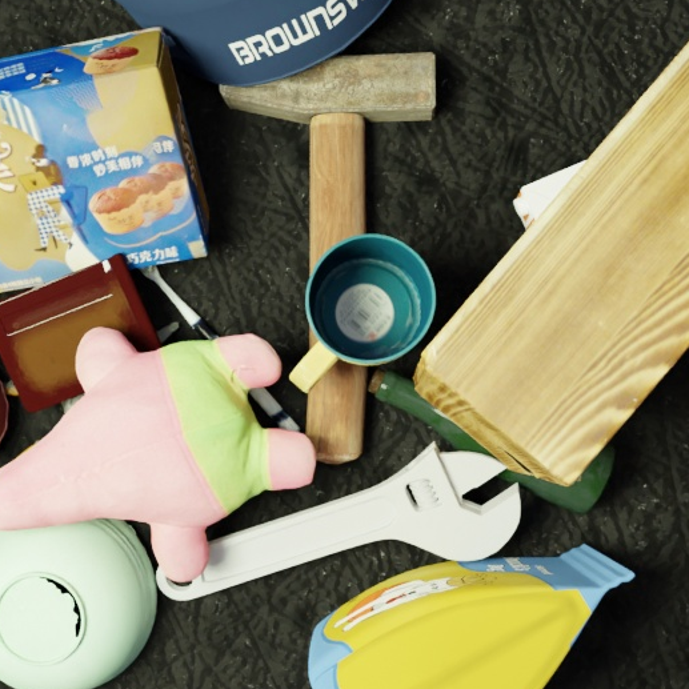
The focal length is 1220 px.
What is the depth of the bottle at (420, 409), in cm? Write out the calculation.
Edges: (369, 391), (610, 474)
Physical span across the view ≈ 18.1 cm
Span in the image = sqrt((610 - 369)^2 + (474 - 391)^2) = 255 px
Distance from the camera = focal length * physical span / span in the image = 1220 * 18.1 / 255 = 86.6 cm
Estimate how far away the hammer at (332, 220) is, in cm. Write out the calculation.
Edges: (257, 85), (356, 460)
Physical span across the view ≈ 28.7 cm
Span in the image = sqrt((356 - 257)^2 + (460 - 85)^2) = 388 px
Distance from the camera = focal length * physical span / span in the image = 1220 * 28.7 / 388 = 90.2 cm
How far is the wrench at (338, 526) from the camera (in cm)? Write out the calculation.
Edges: (155, 577), (519, 524)
Physical span across the view ≈ 26.4 cm
Span in the image = sqrt((519 - 155)^2 + (577 - 524)^2) = 368 px
Distance from the camera = focal length * physical span / span in the image = 1220 * 26.4 / 368 = 87.5 cm
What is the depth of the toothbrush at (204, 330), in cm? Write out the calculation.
Edges: (143, 268), (293, 431)
Physical span across the view ≈ 16.7 cm
Span in the image = sqrt((293 - 143)^2 + (431 - 268)^2) = 222 px
Distance from the camera = focal length * physical span / span in the image = 1220 * 16.7 / 222 = 91.8 cm
